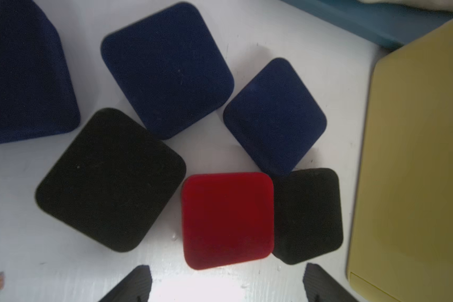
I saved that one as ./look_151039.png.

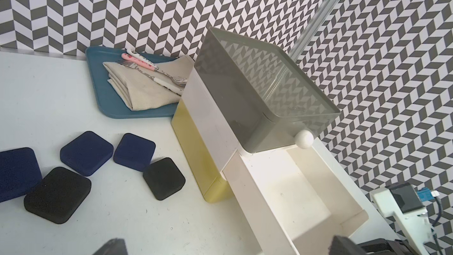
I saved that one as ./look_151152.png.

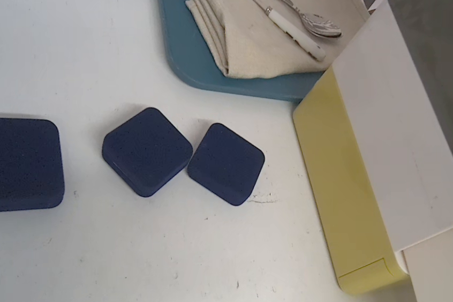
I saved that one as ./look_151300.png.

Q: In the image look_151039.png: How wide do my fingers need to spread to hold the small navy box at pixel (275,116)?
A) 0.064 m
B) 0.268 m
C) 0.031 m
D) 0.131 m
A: A
